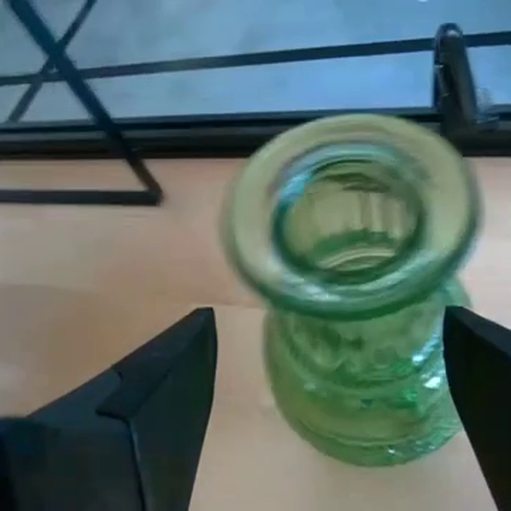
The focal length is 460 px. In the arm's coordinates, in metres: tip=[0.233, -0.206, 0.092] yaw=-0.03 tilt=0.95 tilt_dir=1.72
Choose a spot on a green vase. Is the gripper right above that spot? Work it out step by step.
Green vase: at (352, 290)
Spot straight below the gripper: (323, 329)
Gap right in the image ≈ 0.010 m
Gap up in the image ≈ -0.005 m, after correcting for the viewing angle (in raw pixels, the point is above the landing spot)
Image right, in the arm's axes = (cos(yaw), sin(yaw)) = (cos(-0.03), sin(-0.03)) = (1.000, -0.030)
Image up, in the arm's axes = (-sin(yaw), cos(yaw)) = (0.030, 1.000)
Move = gap right × image right + gap up × image up = 0.010 × (1.000, -0.030) + (-0.005) × (0.030, 1.000) = (0.010, -0.005) m
New position = tip + move = (0.233, -0.206) + (0.010, -0.005) = (0.243, -0.211) m
Length of the move = √(0.010² + (-0.005)²) = 0.011 m
Lined up (within 0.02 m)? 0.011 < 0.02, so yes
